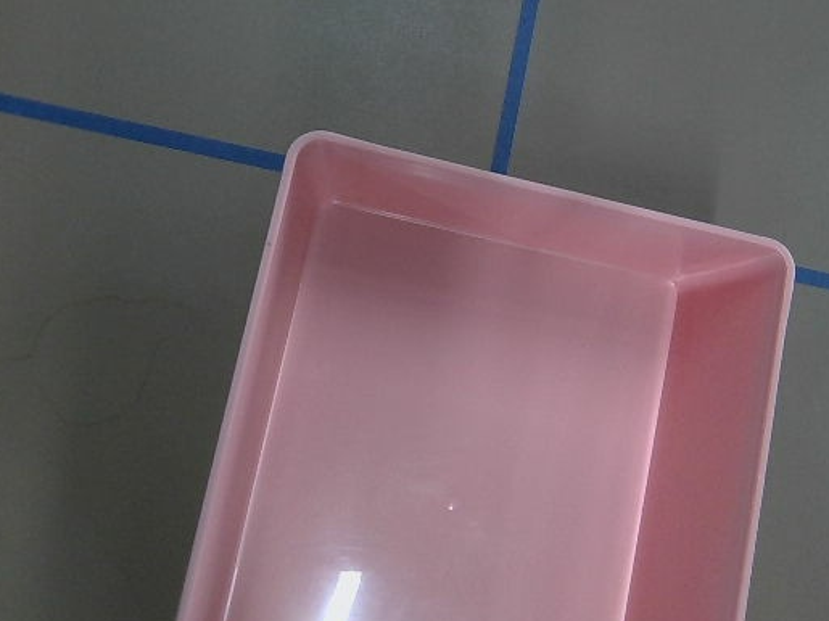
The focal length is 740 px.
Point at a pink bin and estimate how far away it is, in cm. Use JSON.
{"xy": [493, 451], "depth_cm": 42.9}
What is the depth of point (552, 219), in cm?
38.1
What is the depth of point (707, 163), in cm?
46.7
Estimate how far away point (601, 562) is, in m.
0.432
